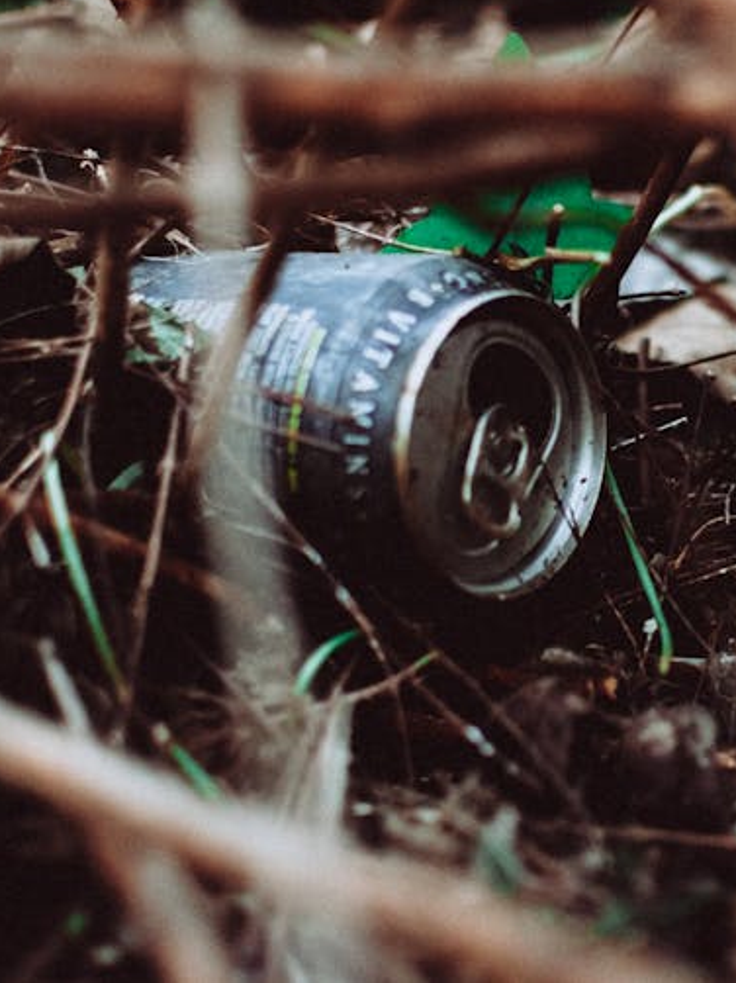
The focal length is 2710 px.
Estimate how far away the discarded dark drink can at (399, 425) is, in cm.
47.9
